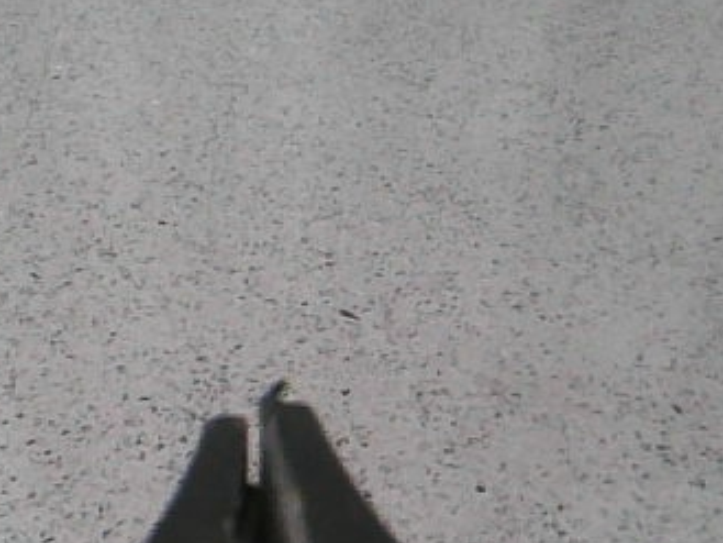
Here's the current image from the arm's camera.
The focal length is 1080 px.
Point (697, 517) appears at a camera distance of 30.3cm.
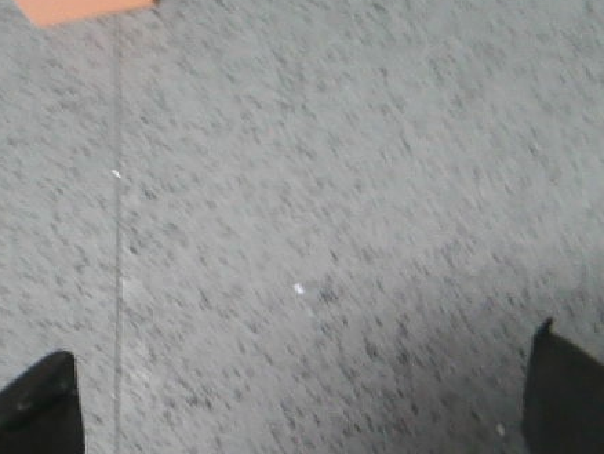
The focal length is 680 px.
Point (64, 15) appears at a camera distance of 32.3cm.
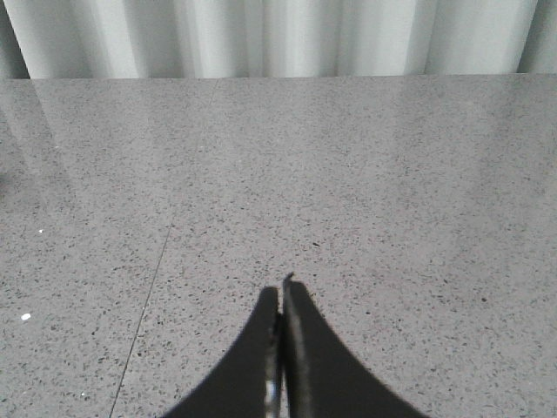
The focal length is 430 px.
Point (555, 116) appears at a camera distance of 52.2cm.
